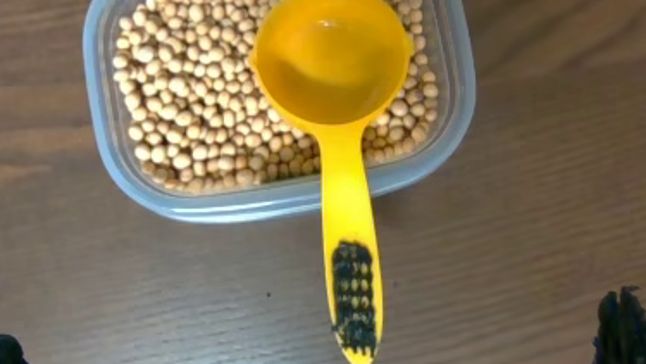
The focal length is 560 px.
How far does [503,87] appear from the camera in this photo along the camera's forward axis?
30.8 cm

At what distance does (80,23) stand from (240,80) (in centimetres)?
11.5

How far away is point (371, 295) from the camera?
0.223 m

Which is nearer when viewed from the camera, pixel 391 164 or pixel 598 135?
pixel 391 164

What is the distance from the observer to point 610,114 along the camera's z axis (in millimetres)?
310

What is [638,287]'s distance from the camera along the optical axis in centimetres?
30.8

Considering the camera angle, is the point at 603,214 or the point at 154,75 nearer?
the point at 154,75

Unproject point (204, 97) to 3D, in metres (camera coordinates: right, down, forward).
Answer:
(-0.054, -0.039, 0.252)

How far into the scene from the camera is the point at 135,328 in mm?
301

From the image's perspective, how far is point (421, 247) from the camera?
1.002ft

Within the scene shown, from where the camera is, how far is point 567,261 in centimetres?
30.7

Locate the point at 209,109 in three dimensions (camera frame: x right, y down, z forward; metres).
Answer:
(-0.052, -0.033, 0.252)

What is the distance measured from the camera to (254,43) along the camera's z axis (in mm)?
238

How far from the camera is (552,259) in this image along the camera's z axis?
0.307 meters

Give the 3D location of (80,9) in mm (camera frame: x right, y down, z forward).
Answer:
(-136, -96, 303)

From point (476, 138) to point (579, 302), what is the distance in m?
0.104

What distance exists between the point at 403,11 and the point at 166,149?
0.122 metres

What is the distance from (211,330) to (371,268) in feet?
0.393

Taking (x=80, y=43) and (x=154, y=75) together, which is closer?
(x=154, y=75)

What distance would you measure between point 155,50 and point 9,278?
158 mm

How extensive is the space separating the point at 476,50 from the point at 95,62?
0.197 m
